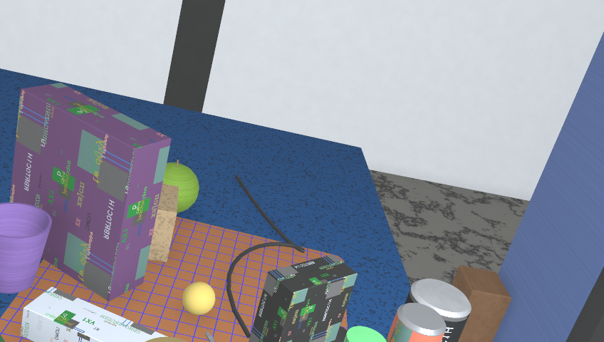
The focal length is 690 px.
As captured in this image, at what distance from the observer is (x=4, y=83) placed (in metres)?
1.339

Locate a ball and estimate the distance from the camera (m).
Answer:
(199, 298), 0.817 m

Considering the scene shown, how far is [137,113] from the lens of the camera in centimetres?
137.2

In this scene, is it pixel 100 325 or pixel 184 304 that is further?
pixel 184 304

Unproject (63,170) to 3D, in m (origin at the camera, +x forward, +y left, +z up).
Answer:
(0.805, 0.279, 0.000)

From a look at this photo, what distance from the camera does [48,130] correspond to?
0.801m

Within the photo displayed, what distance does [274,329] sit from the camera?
0.644 metres

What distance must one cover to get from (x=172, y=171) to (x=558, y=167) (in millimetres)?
1381

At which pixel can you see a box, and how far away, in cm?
(90, 184), 78.7 cm

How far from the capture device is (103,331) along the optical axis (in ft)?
2.340

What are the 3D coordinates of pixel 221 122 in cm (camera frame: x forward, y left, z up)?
(144.6, 17.0, 10.2)

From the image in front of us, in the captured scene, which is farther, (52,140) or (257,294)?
(257,294)

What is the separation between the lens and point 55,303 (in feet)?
2.405

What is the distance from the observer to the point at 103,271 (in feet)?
2.659

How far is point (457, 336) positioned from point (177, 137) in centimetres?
70.7

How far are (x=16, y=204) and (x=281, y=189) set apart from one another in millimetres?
512

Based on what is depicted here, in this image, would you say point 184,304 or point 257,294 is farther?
point 257,294

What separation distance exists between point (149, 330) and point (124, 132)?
0.219 m

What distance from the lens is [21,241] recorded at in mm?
752
